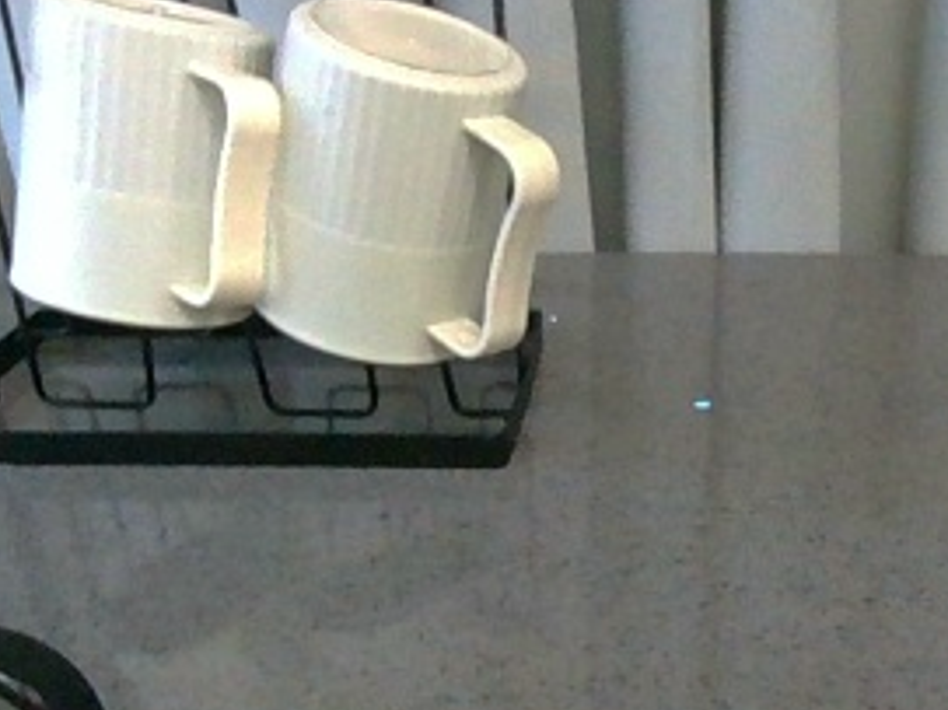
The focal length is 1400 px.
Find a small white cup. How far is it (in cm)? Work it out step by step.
Location: (148, 117)
Opposite edges: (132, 323), (161, 2)
Apparent size = sqrt((161 - 132)**2 + (323 - 2)**2) = 322 px
Actual size ~ 10.1 cm
Distance from the camera = focal length * actual size / apparent size = 1400 * 10.1 / 322 = 43.9 cm
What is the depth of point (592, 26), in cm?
70.4
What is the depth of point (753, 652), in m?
0.408
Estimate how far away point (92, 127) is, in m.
0.434
